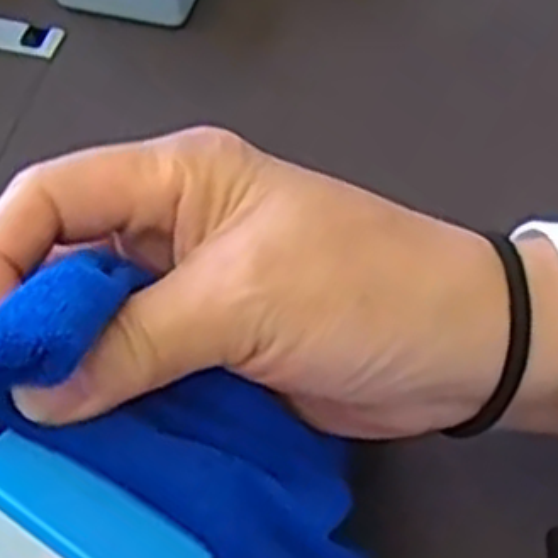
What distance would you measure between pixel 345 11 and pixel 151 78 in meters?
0.076

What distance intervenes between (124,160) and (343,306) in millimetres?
60

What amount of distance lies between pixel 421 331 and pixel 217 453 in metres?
0.054

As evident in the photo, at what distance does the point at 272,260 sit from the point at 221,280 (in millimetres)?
12

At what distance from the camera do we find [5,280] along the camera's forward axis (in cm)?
24.3

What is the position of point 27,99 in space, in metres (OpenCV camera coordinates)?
(-0.092, -0.066, 0.420)

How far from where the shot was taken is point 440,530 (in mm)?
321

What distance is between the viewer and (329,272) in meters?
0.246

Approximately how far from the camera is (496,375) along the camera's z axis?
257 mm

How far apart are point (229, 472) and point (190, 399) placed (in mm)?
20

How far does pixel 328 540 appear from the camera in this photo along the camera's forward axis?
25.9cm

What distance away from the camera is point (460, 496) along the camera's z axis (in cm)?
32.3

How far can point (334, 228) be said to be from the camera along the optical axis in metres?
0.250

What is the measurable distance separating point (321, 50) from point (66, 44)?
9.6 cm

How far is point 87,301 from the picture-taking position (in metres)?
0.236

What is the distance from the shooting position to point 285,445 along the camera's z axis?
10.58 inches

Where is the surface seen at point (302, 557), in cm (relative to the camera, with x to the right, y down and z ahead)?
(0.5, 6.3, 25.5)

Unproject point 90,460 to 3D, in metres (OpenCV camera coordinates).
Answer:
(-0.041, 0.039, 0.245)
